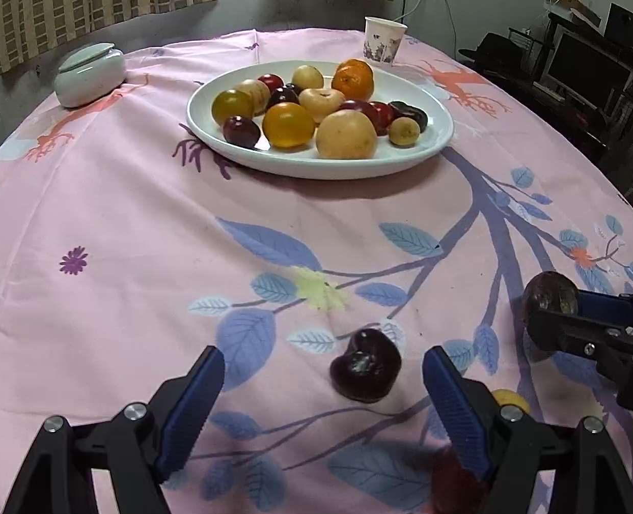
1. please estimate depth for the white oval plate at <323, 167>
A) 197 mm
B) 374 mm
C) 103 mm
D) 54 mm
A) 197 mm
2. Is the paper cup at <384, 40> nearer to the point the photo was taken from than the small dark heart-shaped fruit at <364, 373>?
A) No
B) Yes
A) No
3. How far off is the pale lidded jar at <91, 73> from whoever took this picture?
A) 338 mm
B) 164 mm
A) 338 mm
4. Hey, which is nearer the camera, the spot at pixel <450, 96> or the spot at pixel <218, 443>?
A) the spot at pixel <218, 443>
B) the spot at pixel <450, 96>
A) the spot at pixel <218, 443>
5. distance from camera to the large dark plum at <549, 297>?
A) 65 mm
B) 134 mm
B) 134 mm
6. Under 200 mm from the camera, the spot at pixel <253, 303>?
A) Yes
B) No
A) Yes
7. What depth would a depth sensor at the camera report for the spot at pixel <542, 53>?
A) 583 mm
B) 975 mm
B) 975 mm
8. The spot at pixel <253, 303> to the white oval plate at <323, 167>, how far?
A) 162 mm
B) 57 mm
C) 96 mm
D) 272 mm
C) 96 mm
